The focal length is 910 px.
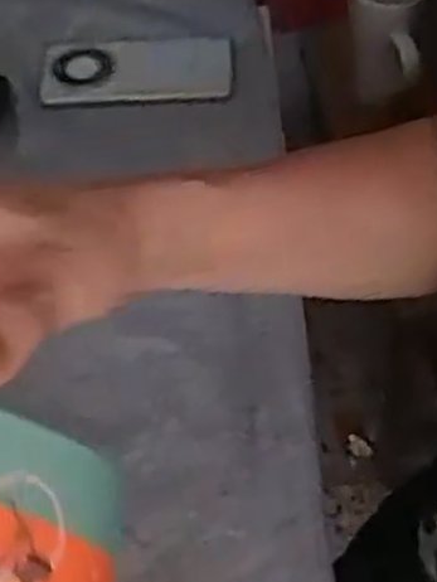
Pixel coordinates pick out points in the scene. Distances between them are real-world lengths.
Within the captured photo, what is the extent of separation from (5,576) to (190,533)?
300mm

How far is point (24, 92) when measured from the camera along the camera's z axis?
2.607 ft

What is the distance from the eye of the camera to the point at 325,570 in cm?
52.9

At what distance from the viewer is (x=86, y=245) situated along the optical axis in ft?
1.091

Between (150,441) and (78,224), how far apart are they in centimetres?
28.8

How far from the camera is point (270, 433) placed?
0.585 m

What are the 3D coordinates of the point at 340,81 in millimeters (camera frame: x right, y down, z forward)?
(196, -334, 1456)

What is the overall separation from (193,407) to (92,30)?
40.0 cm

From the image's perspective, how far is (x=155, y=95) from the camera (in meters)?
0.789

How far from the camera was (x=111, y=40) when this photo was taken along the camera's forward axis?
0.829m

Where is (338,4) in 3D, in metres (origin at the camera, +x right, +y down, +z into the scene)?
(0.186, -0.441, 1.414)

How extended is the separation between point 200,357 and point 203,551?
0.459 ft

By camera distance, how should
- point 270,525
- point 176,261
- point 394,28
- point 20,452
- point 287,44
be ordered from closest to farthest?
point 20,452 → point 176,261 → point 270,525 → point 394,28 → point 287,44

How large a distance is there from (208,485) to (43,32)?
48.2 cm

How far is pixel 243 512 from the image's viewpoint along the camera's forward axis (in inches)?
21.88

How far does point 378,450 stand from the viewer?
126.5 centimetres

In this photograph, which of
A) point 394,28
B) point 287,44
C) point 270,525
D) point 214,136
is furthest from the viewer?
point 287,44

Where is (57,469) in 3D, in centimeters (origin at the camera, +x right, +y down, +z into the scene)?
(-5.2, 5.8, 29.7)

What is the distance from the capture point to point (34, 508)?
279mm

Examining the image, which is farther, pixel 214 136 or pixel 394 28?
pixel 394 28

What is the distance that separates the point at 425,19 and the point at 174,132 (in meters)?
0.303

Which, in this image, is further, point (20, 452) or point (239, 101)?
point (239, 101)
